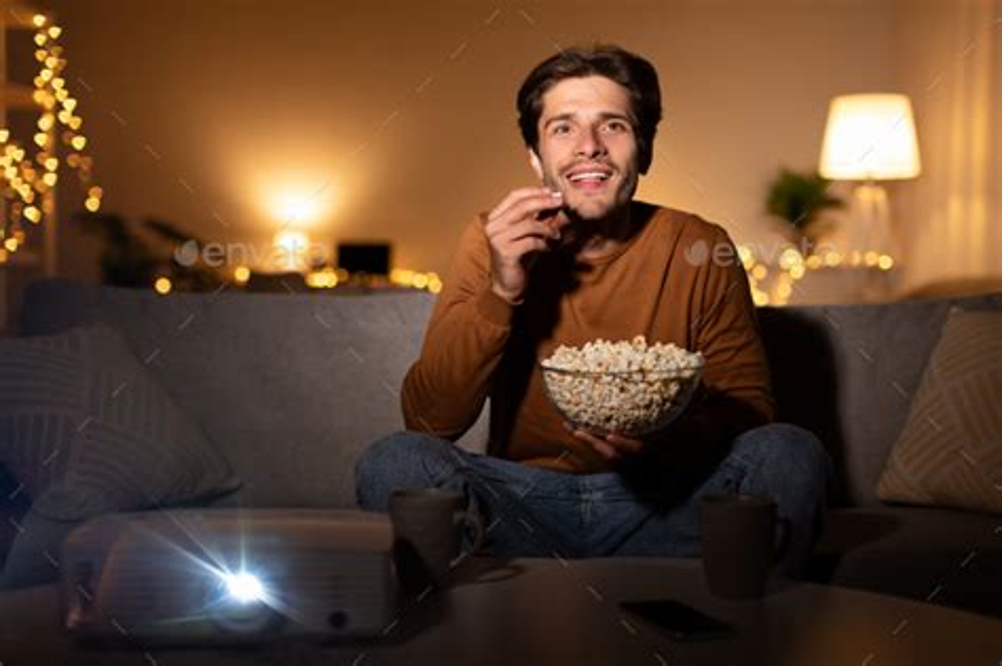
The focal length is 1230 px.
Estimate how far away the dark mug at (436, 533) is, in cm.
102.6
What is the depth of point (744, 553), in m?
1.01
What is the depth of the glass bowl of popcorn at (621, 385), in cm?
120.1
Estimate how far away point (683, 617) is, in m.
0.92
